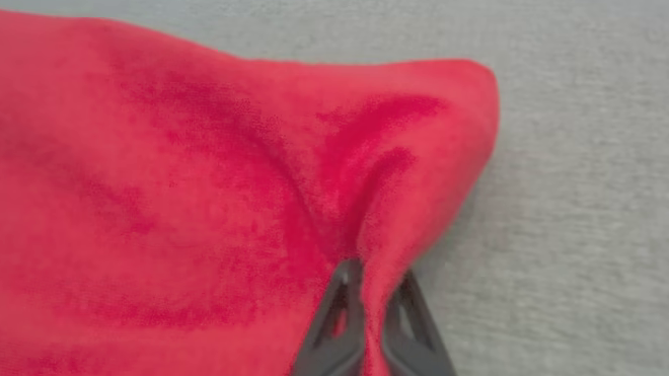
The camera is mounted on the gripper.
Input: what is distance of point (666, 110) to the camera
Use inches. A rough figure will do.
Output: The camera is 6 inches from point (666, 110).
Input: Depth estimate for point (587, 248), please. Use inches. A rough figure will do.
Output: It's roughly 5 inches from the lens.
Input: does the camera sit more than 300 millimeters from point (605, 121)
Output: no
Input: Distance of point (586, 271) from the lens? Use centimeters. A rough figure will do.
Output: 11 centimeters from the camera.
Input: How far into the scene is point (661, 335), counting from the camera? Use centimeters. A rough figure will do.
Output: The depth is 10 centimeters.
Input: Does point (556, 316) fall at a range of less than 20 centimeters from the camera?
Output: yes
